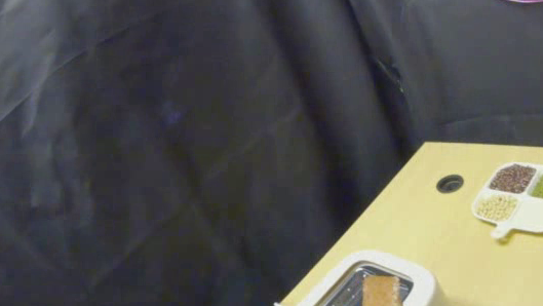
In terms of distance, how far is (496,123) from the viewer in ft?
2.307

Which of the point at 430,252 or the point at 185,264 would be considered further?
the point at 185,264

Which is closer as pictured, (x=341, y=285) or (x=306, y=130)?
(x=341, y=285)

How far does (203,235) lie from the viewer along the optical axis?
675 millimetres

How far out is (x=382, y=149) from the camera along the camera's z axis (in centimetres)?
87.2

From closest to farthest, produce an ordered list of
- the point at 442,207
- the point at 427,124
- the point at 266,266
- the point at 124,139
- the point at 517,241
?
the point at 517,241 → the point at 442,207 → the point at 124,139 → the point at 266,266 → the point at 427,124

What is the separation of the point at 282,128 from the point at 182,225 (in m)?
0.324

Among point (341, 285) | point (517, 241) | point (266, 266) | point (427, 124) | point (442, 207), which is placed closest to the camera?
point (341, 285)

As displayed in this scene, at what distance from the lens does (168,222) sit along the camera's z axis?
0.644 m

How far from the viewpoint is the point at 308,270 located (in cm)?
76.7

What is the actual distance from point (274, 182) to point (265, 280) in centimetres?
25.7

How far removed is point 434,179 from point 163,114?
1.873 feet

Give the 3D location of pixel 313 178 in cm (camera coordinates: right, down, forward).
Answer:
(9.8, 6.8, 78.9)

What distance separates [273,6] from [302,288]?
2.379 ft

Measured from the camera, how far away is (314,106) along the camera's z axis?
82.4 cm

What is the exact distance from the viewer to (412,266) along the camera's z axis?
0.869ft

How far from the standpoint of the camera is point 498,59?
23.80 inches

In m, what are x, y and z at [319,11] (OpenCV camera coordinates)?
(0.093, -0.412, 0.787)

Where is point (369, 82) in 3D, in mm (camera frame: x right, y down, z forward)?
(243, -215, 839)

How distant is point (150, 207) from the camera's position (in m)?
0.630

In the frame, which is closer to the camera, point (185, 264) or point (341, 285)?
point (341, 285)

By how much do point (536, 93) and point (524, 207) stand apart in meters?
0.370

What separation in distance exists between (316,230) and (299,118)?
30.5 cm
